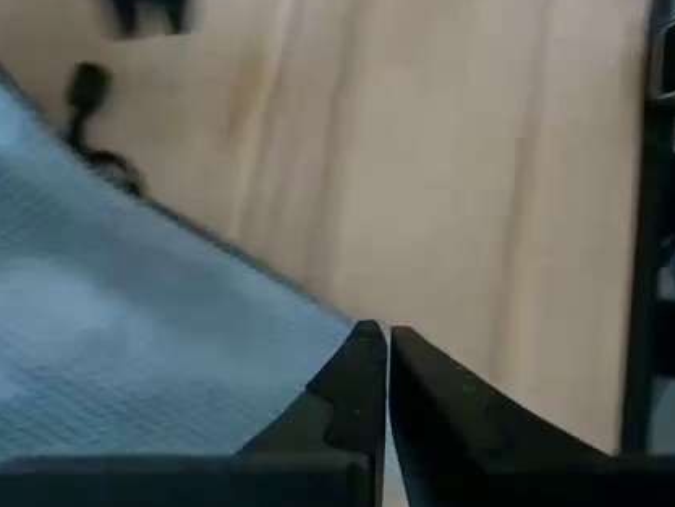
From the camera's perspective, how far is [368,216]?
0.720 feet

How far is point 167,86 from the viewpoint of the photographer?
20.1 centimetres

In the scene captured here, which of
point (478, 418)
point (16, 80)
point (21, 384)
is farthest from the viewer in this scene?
point (16, 80)

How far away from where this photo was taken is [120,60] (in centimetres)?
19.7

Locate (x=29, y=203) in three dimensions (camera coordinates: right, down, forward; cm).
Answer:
(-9.4, -1.5, 15.9)

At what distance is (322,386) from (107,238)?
120 millimetres

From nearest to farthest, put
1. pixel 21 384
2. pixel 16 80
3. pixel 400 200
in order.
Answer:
1. pixel 21 384
2. pixel 16 80
3. pixel 400 200

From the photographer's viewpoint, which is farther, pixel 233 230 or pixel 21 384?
pixel 233 230

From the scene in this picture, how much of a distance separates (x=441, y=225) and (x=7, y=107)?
0.165 meters

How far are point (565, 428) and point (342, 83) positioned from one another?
0.181 metres

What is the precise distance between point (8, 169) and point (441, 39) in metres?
0.183

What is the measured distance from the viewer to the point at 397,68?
0.231 metres

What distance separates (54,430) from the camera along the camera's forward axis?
14.8 cm

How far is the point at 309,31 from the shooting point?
22.1cm

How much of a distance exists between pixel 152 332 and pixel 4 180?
6.4 centimetres

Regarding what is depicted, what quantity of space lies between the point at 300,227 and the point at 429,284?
0.198ft

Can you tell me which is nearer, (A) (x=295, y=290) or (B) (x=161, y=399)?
(B) (x=161, y=399)

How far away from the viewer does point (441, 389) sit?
7.5 centimetres

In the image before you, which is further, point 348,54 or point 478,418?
point 348,54

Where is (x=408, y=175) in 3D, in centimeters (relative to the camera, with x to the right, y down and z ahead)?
(3.1, -3.4, 22.7)

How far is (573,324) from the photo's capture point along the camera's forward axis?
0.241 metres

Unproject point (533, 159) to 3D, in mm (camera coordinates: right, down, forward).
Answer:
(92, -44, 246)

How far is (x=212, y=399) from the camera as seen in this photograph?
0.169m
